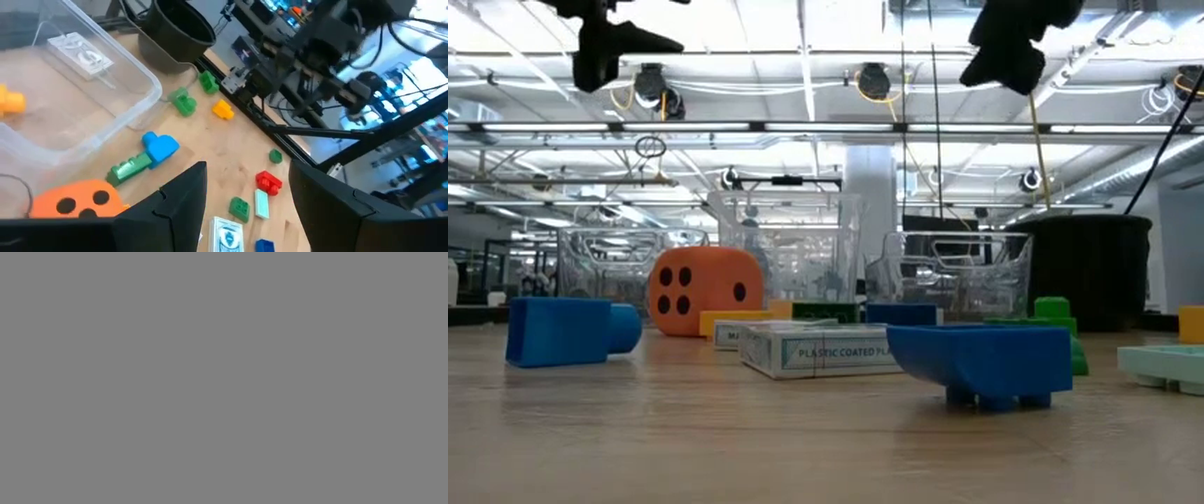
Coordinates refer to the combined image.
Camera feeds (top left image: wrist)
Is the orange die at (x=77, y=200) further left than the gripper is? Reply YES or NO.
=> YES.
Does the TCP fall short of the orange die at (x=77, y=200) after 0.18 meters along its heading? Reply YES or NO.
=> NO.
